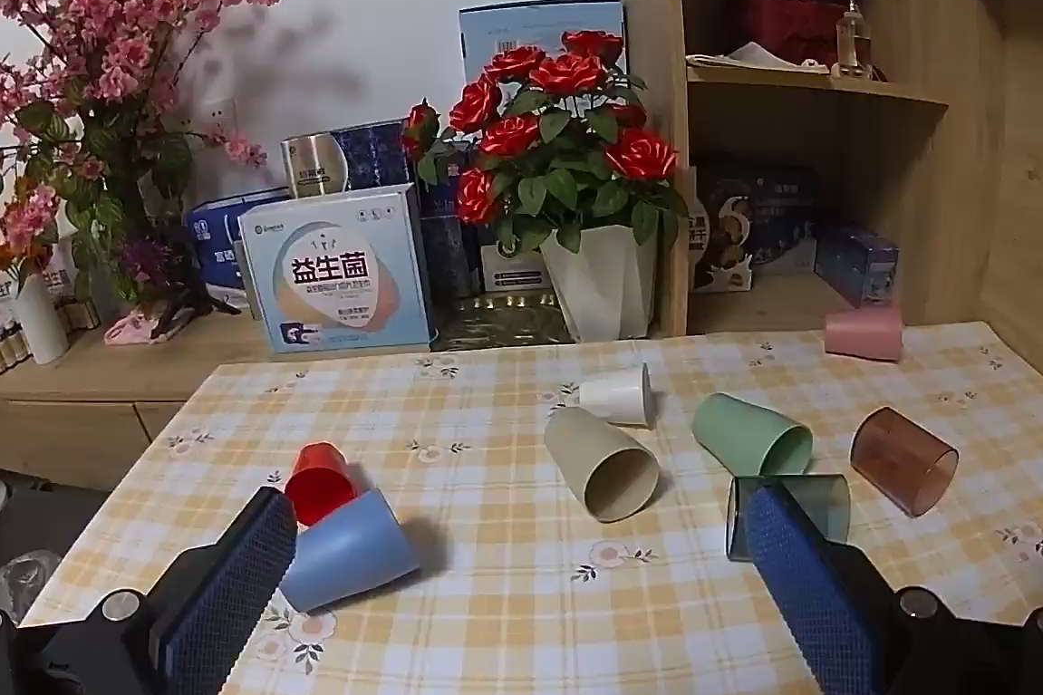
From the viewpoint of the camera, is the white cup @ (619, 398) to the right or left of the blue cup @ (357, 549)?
Right
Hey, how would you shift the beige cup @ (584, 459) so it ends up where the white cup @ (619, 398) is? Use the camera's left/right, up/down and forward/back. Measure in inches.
1.8 inches right, 1.5 inches up, 4.0 inches forward
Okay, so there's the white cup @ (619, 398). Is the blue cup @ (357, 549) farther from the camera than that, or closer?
Closer
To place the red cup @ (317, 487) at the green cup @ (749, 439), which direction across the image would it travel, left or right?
Right
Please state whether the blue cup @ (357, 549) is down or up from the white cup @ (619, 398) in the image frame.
Down
